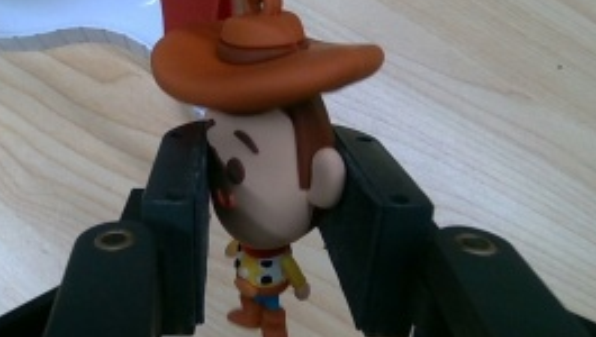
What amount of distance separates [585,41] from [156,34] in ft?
0.69

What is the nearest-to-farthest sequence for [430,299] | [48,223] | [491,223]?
[430,299]
[48,223]
[491,223]

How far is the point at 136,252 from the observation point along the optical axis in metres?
0.07

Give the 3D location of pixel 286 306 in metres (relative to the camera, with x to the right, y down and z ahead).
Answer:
(-0.006, 0.060, 0.218)

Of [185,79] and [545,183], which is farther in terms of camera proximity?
[545,183]

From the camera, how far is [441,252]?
73 mm

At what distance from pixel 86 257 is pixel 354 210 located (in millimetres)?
45

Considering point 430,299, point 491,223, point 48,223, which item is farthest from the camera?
point 491,223

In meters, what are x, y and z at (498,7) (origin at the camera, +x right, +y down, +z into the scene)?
(0.098, -0.080, 0.256)

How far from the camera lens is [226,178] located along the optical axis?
9.5 centimetres

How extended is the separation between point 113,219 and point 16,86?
3.13 inches

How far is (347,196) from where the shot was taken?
9.0cm

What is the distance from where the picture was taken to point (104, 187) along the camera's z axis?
21.3 centimetres

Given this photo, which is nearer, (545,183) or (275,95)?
(275,95)

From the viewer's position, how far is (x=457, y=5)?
25.3cm

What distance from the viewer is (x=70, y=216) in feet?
0.69

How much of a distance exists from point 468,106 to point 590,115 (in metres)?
0.06

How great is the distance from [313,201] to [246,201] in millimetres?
13

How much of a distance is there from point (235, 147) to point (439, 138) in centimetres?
16.7

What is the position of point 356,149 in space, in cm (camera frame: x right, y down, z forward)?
(1.1, -0.4, 9.7)

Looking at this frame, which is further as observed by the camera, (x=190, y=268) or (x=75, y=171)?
(x=75, y=171)

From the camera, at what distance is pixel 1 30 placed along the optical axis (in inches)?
8.02

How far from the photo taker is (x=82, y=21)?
209 millimetres
